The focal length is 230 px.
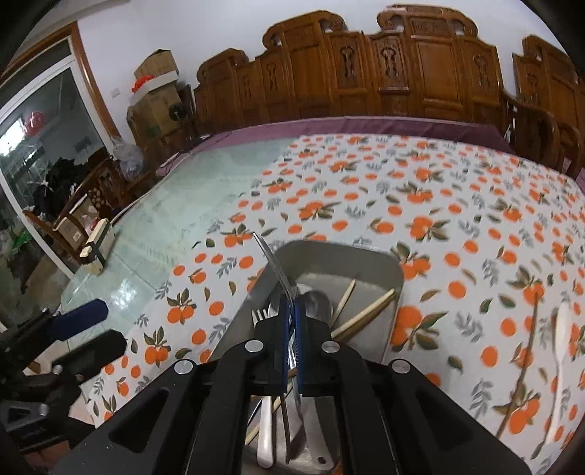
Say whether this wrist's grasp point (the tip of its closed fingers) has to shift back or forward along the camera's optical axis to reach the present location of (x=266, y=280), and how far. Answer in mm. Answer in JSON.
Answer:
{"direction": "forward", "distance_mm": 80}

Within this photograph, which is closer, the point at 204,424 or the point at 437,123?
the point at 204,424

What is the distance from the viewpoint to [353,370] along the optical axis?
65mm

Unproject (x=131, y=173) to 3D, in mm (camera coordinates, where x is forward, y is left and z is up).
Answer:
(1361, 1248, 573)

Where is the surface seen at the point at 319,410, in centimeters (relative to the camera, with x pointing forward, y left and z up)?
(15.0, -2.3, -13.7)

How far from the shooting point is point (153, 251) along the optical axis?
0.40 m

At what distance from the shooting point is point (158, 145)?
140.5cm

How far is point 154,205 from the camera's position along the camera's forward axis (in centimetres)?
58.1

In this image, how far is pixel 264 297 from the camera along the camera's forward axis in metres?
0.21

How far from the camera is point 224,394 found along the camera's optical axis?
0.05m

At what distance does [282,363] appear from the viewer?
7.3cm

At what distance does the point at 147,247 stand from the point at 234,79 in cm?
141.9

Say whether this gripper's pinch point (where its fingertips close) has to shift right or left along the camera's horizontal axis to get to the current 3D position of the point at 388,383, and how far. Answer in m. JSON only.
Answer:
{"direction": "right", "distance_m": 0.032}

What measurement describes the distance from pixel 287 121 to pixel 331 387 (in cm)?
140.6

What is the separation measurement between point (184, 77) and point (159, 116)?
1.550 ft

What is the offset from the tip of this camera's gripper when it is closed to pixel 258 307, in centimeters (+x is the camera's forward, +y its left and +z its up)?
(7.2, 3.2, -1.9)

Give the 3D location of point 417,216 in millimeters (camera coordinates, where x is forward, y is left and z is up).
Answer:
(270, -171, 40)

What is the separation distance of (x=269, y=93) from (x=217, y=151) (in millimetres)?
757

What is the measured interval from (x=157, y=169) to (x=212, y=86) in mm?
768

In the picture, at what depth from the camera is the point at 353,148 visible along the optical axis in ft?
1.50

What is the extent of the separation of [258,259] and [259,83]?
138.7cm

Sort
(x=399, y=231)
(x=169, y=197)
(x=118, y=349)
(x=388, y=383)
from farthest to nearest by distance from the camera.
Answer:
(x=169, y=197), (x=399, y=231), (x=118, y=349), (x=388, y=383)

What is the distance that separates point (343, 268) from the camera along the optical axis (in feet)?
0.72

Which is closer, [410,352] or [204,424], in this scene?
[204,424]

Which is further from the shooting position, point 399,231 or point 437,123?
point 437,123

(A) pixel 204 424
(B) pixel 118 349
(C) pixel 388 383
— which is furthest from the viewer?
(B) pixel 118 349

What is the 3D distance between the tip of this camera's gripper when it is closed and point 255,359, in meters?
0.06
